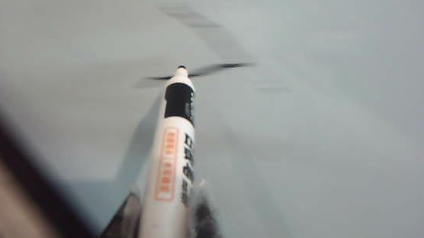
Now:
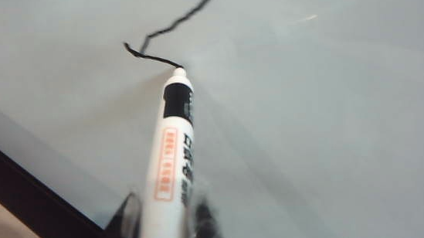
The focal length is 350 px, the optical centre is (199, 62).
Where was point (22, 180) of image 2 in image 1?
[13, 144]
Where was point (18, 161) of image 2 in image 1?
[14, 126]
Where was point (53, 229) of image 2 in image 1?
[31, 195]
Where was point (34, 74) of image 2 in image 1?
[55, 66]
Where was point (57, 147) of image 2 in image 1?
[55, 129]
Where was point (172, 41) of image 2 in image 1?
hidden
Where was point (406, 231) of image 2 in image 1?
out of view
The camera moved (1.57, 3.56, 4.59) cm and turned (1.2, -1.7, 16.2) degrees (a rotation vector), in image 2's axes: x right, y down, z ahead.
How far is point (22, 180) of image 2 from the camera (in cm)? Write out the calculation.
In image 1: (13, 144)
Lens distortion: small
With the camera's turn undone = (13, 144) rotated by (-1.2, 1.7, -16.2) degrees = (56, 197)
Parallax in x = 56 - 22 = 34 px
Pixels from centre = 56 - 199 = -143 px
Depth = (focal length * move right - pixels from centre * move ahead) / parallax = (350 * 1.57 - (-143) * 4.59) / 34 = (549.5 - (-656.37)) / 34 = 1205.87 / 34 = 35.5 cm
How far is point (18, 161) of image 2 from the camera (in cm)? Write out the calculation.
In image 1: (14, 126)
Lens distortion: small
With the camera's turn undone = (14, 126) rotated by (-1.2, 1.7, -16.2) degrees = (52, 180)
Parallax in x = 52 - 18 = 34 px
Pixels from centre = 52 - 199 = -147 px
Depth = (focal length * move right - pixels from centre * move ahead) / parallax = (350 * 1.57 - (-147) * 4.59) / 34 = (549.5 - (-674.73)) / 34 = 1224.23 / 34 = 36.0 cm
